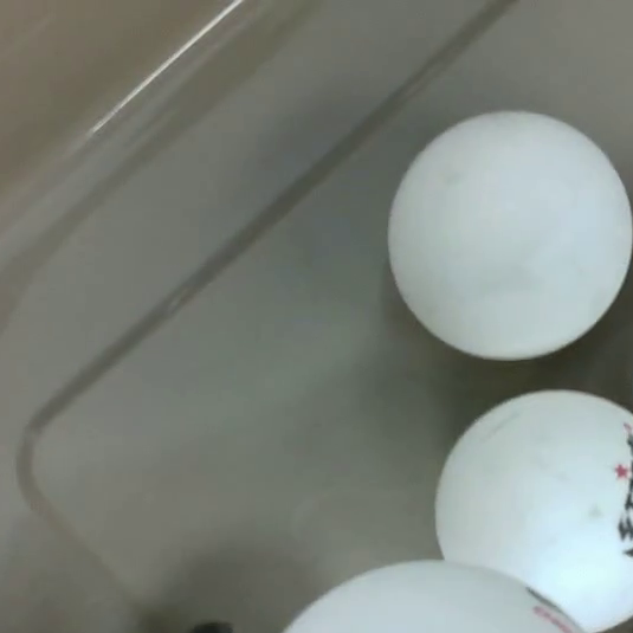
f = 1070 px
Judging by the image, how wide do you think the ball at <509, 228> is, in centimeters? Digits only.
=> 3.6
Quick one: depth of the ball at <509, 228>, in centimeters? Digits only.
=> 15.1
